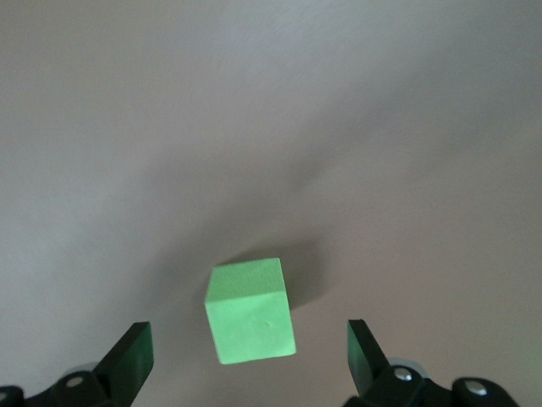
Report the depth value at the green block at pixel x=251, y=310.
~22.4 cm
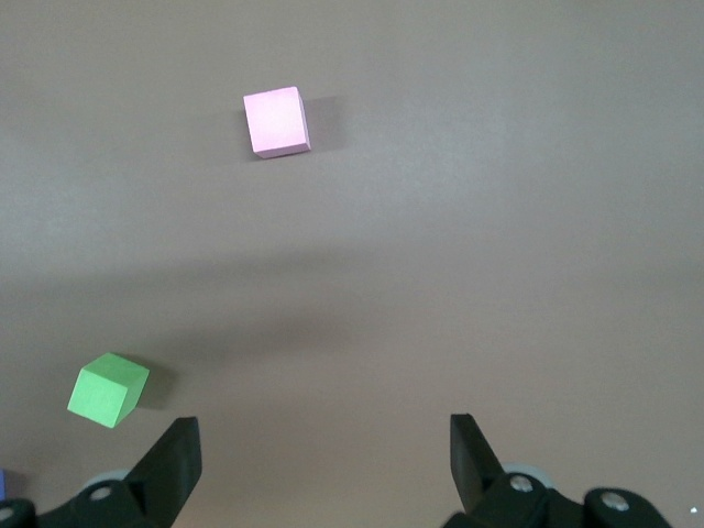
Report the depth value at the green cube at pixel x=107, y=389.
~50.9 cm
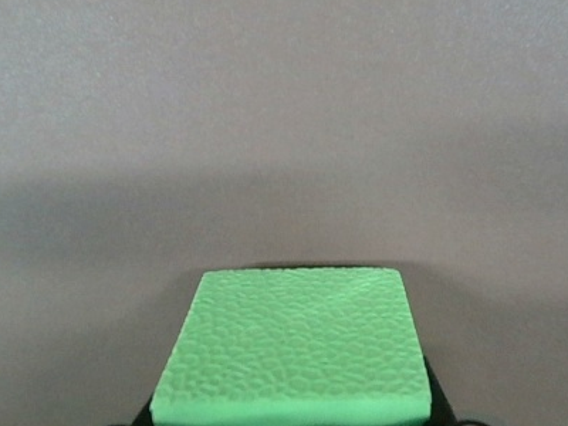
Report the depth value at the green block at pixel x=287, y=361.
~12.9 cm
